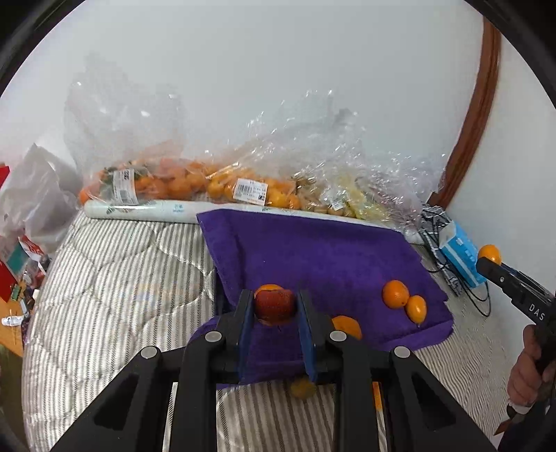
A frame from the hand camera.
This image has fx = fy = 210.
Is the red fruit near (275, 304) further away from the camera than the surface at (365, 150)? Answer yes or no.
no
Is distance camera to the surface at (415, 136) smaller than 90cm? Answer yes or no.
yes
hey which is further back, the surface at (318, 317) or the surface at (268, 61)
the surface at (268, 61)
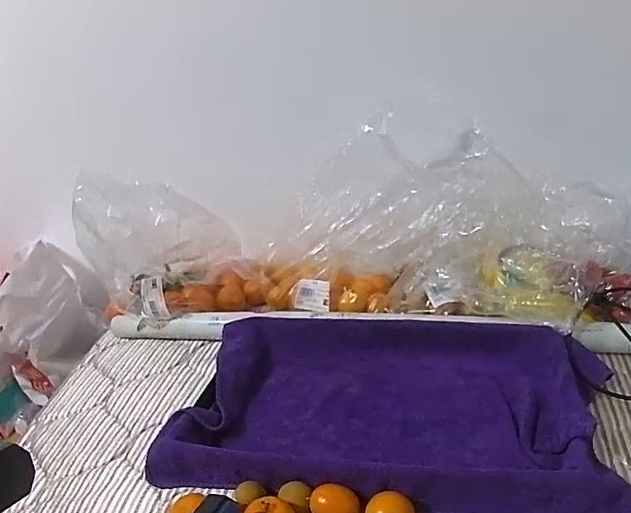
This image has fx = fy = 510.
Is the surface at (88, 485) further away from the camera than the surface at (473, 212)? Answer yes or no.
no
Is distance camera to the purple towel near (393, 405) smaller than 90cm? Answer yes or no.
yes
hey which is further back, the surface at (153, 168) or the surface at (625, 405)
the surface at (153, 168)
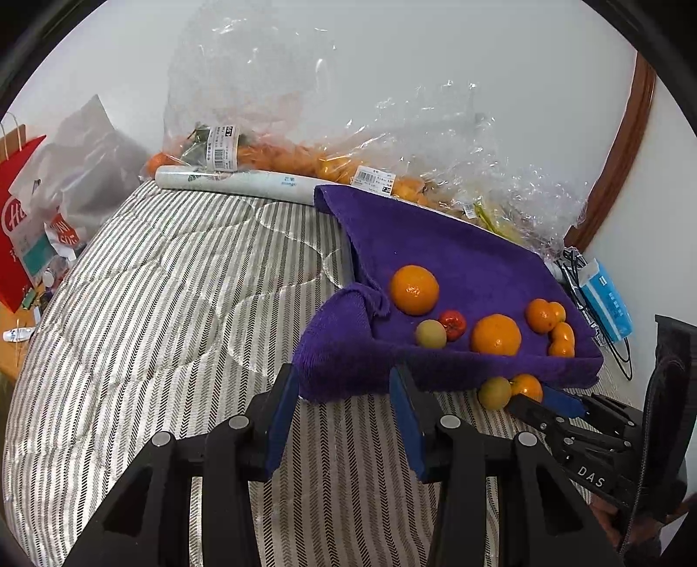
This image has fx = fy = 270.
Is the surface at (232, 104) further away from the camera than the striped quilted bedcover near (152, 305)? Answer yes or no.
yes
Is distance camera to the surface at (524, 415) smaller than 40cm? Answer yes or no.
yes
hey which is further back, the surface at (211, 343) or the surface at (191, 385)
the surface at (211, 343)
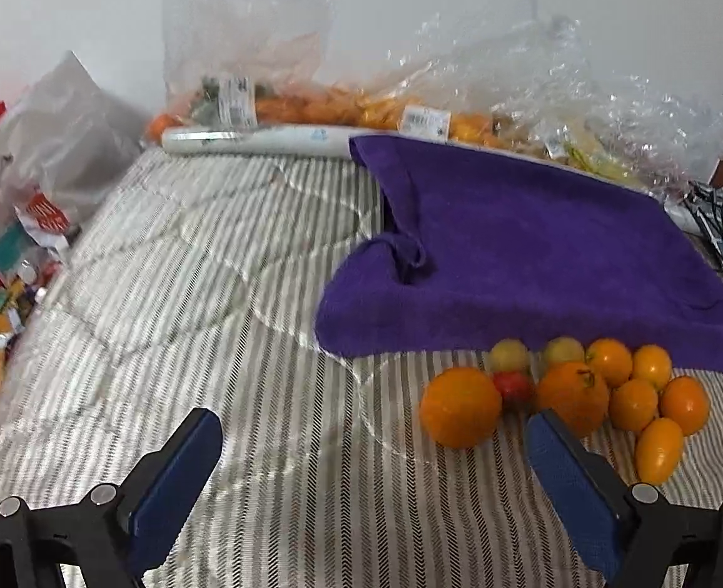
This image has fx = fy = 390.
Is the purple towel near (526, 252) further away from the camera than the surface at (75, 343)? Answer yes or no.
yes
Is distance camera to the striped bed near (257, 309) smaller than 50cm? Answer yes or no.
yes
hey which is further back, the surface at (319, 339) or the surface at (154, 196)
the surface at (154, 196)
